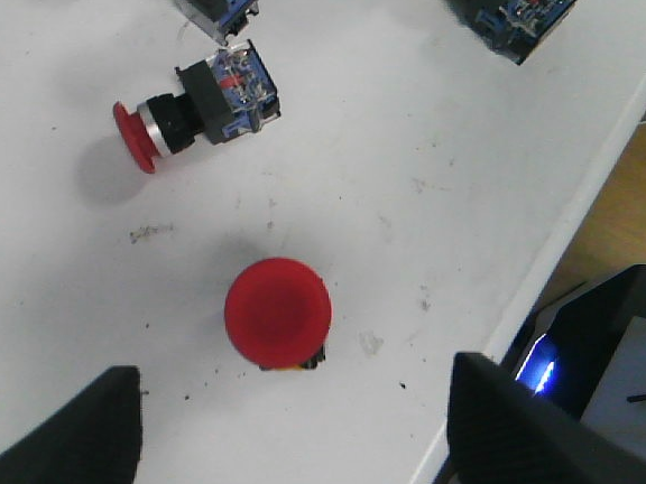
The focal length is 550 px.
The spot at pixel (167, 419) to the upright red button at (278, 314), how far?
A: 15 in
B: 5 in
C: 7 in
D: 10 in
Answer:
B
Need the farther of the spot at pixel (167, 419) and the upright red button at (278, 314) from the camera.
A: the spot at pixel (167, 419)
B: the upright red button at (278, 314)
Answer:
A
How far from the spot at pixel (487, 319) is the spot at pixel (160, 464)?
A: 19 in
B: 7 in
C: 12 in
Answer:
B
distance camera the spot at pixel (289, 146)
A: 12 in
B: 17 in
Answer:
A
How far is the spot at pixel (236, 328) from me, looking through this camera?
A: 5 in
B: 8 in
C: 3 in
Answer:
B
